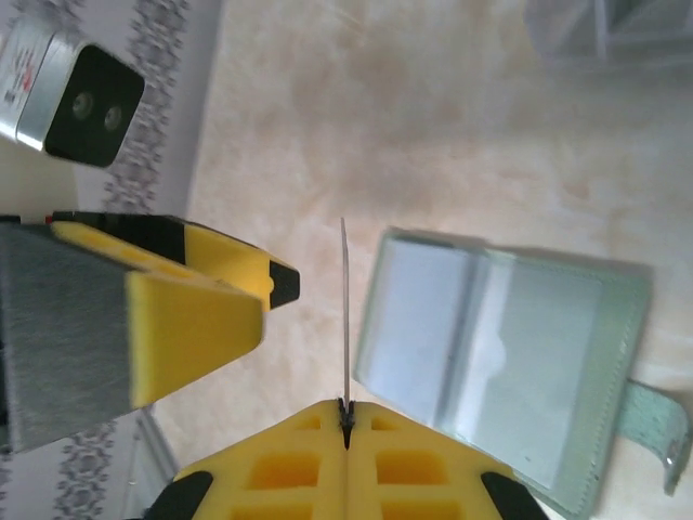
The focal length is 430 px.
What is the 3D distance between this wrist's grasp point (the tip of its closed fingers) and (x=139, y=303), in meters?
0.057

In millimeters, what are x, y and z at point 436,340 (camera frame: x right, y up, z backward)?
(51, -43, -241)

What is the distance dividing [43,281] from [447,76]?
0.797ft

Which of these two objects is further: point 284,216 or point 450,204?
point 284,216

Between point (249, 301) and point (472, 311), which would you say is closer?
point (249, 301)

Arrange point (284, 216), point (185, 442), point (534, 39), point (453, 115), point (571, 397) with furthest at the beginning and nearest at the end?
point (185, 442) → point (284, 216) → point (453, 115) → point (534, 39) → point (571, 397)

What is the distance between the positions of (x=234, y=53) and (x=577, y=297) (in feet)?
1.767

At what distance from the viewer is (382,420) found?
81 mm

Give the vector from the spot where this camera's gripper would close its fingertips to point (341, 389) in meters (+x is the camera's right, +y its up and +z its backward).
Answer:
(-0.004, -0.055, -0.216)

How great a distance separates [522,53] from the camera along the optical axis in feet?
0.734

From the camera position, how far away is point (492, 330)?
0.709 feet

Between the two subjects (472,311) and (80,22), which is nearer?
(472,311)

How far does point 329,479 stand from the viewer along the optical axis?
6.1cm

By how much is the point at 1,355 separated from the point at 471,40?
267mm

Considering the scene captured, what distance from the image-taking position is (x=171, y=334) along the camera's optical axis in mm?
107

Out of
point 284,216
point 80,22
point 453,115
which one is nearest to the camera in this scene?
point 453,115

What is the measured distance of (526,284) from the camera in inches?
8.17

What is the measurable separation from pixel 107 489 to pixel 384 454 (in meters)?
0.829

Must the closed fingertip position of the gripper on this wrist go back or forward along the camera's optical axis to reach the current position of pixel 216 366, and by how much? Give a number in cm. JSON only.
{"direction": "forward", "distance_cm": 2.3}

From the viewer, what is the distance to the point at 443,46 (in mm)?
269

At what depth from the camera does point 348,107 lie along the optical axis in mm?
342

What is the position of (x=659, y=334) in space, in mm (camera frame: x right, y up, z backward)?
(121, -27, -163)

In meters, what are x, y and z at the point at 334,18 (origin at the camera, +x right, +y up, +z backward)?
(-0.011, 0.218, -0.376)

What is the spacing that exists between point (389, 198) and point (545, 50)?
0.124 metres

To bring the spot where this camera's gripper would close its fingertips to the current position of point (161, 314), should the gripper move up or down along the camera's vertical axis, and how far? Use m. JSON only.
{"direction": "up", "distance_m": 0.023}

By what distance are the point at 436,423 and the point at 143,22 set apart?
685 mm

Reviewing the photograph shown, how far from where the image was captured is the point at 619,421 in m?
0.169
